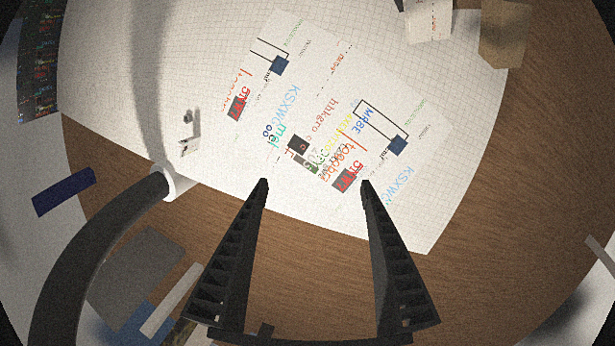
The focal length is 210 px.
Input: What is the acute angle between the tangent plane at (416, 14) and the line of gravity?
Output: 42 deg
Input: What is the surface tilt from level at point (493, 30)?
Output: 90 deg
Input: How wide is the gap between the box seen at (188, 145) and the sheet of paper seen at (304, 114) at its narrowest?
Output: 4 cm
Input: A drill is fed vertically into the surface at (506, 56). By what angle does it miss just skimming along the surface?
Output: 52 deg
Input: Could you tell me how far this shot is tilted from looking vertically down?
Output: 25 deg
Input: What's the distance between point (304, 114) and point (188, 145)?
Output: 19 cm
